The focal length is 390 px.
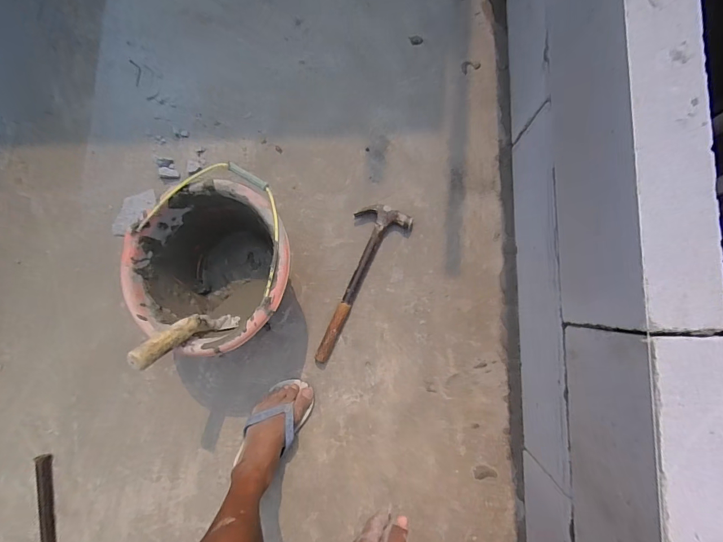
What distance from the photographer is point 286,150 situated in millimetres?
857

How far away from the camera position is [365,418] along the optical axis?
0.798 metres

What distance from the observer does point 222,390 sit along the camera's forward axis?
0.831m

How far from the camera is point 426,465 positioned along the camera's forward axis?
777 mm

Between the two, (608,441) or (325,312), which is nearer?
(608,441)

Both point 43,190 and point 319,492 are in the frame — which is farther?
point 43,190

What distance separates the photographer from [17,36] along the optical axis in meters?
0.898

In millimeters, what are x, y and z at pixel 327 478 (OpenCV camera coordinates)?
(-70, 424, 792)

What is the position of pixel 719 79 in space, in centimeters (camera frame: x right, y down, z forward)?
(135.2, -72.5, 146.9)

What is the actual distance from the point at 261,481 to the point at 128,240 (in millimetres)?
476

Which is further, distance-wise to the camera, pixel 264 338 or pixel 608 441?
pixel 264 338

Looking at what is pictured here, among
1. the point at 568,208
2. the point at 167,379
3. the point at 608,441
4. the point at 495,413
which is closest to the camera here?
the point at 608,441

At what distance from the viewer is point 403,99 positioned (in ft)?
2.767

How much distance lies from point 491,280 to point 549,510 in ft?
1.342

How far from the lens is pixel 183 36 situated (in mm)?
912

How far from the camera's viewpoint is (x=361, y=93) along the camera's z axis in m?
0.856

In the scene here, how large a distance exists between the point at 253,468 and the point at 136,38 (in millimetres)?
1001

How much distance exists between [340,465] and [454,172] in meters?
0.652

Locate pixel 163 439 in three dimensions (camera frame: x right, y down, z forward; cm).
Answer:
(-42.6, 36.4, 83.6)

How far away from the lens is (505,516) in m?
0.759

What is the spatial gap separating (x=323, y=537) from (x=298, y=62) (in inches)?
40.08

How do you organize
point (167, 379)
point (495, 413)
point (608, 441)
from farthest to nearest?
point (167, 379) → point (495, 413) → point (608, 441)

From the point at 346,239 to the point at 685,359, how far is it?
58.8 centimetres
